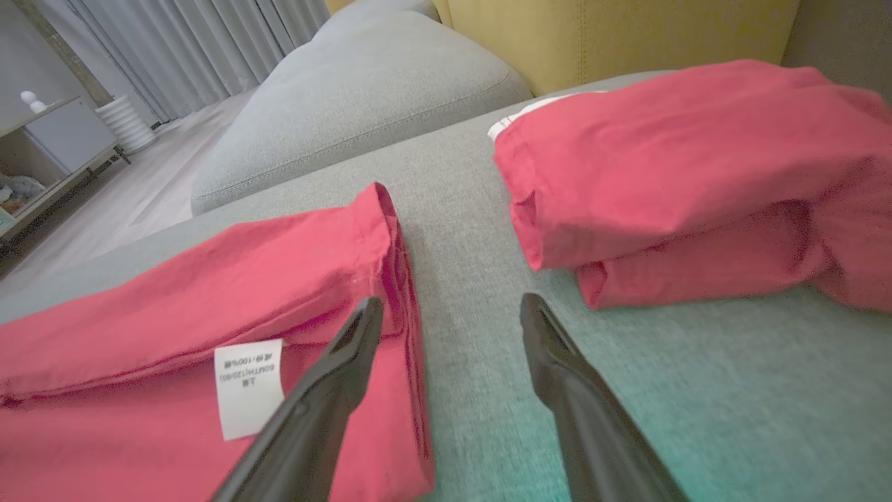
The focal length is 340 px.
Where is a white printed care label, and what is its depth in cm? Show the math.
Location: (246, 363)
Opposite edges: (217, 393), (281, 386)
Size in the image = sqrt((281 - 217)**2 + (393 - 386)**2) = 64 px
Physical size ~ 2.4 cm
Distance = focal length * physical size / size in the image = 340 * 2.4 / 64 = 12.8 cm
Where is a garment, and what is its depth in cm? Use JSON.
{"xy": [698, 180], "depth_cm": 10.5}
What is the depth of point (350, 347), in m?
0.086
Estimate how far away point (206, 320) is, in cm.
15.1
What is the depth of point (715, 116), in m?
0.120
